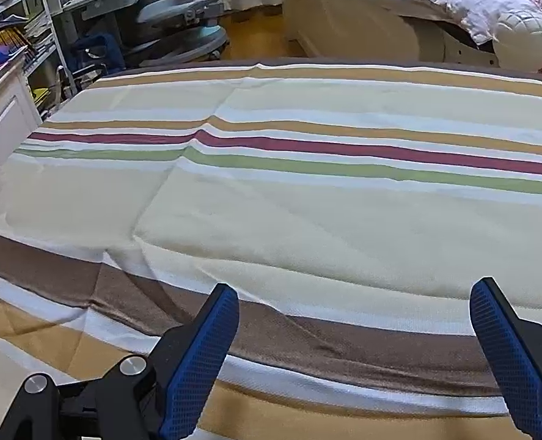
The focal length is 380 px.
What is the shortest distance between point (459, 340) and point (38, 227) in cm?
26.2

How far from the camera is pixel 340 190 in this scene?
20.3 cm

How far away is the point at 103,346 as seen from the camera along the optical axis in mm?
158

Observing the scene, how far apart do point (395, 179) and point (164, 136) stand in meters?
0.17

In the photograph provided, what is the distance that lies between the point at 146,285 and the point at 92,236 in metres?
0.06

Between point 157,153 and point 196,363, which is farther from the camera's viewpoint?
point 157,153

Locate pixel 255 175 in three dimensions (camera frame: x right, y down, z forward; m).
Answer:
(-0.009, -0.026, 0.223)

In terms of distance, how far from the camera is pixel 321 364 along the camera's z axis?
13.8 cm

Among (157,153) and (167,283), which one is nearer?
(167,283)

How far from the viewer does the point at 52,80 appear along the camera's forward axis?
5.058ft

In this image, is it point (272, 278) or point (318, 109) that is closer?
point (272, 278)

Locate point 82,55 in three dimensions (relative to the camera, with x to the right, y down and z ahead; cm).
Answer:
(-99.7, -77.9, 159.7)

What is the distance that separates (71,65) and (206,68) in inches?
65.36

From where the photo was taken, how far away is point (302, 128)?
0.820ft

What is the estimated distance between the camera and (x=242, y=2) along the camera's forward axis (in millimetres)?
2418

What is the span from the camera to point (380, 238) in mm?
174

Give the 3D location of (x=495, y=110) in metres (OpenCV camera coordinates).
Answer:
(0.164, -0.081, 0.232)

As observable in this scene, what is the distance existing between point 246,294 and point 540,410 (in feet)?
0.42

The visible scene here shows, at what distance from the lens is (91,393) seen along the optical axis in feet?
0.25

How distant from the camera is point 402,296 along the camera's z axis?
15.1cm

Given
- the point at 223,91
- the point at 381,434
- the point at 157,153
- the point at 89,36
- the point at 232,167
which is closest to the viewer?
the point at 381,434

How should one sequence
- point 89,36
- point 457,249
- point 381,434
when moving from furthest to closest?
point 89,36, point 457,249, point 381,434

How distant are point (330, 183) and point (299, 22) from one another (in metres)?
1.91
